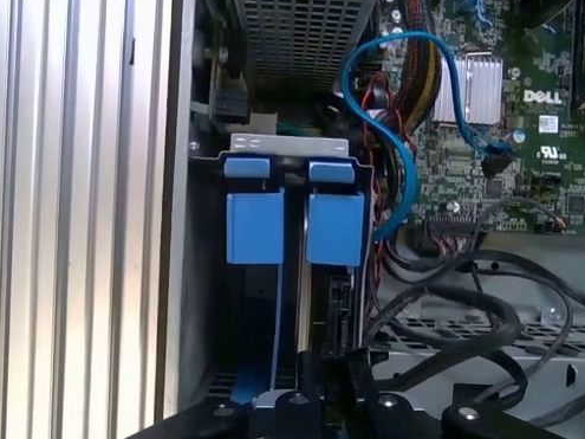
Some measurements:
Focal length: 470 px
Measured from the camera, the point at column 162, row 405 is 16.1cm away.
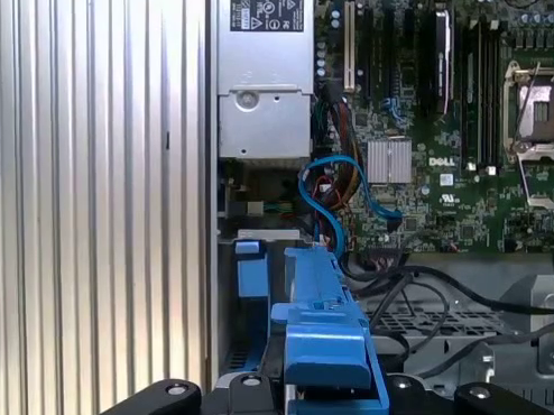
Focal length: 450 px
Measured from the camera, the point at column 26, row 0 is 46.7cm away.
